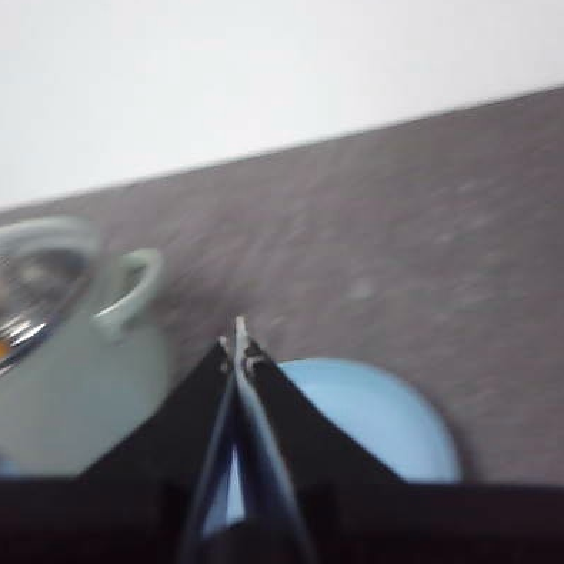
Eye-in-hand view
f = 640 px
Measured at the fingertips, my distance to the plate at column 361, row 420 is 29.6 cm.
